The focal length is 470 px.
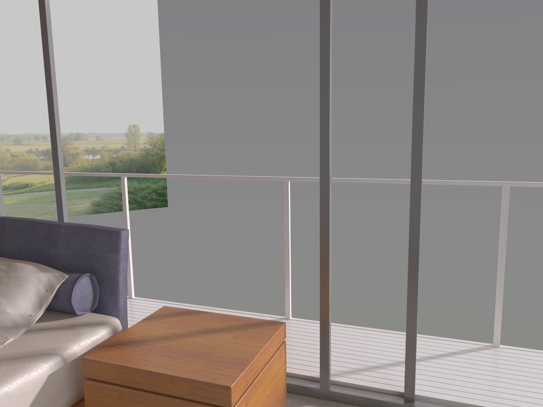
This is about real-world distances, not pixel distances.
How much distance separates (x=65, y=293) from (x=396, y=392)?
1.69 m

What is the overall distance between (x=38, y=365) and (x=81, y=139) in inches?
823

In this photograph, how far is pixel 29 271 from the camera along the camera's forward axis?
7.12ft

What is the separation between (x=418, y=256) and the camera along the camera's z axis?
2.22 m

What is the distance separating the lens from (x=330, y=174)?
2275 mm

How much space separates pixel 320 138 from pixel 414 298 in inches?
35.0

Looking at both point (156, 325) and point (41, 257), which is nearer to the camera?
point (156, 325)

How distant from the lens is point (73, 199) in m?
21.1

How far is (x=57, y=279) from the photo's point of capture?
2.16 m

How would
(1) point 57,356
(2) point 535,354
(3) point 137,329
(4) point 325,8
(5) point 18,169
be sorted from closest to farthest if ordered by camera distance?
(1) point 57,356 < (3) point 137,329 < (4) point 325,8 < (2) point 535,354 < (5) point 18,169

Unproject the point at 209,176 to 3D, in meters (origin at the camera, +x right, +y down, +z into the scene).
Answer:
(-0.44, -0.20, 3.36)

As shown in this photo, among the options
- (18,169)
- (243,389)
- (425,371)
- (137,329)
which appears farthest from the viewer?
(18,169)

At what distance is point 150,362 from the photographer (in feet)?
5.68

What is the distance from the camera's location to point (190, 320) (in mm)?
2102

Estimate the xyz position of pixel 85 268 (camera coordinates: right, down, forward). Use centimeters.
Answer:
(-91, 32, 231)

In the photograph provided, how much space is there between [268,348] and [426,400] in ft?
3.31

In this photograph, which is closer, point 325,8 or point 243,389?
point 243,389

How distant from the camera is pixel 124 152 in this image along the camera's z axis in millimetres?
21901

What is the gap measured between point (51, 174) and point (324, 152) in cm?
263

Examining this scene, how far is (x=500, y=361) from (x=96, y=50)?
850 inches

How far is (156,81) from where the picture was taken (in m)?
22.2

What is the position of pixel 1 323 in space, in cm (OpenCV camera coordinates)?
(-114, 51, 198)

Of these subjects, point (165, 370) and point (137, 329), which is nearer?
point (165, 370)
